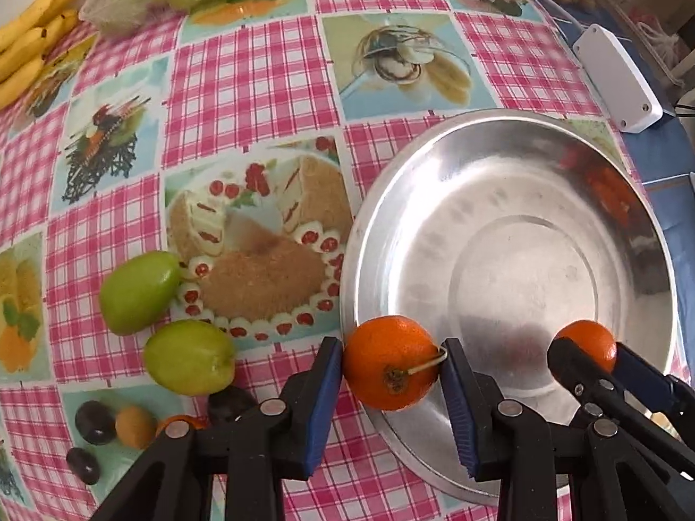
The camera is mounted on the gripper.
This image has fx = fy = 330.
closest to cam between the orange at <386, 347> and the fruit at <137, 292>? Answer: The orange
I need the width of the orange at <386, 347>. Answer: About 3.3 centimeters
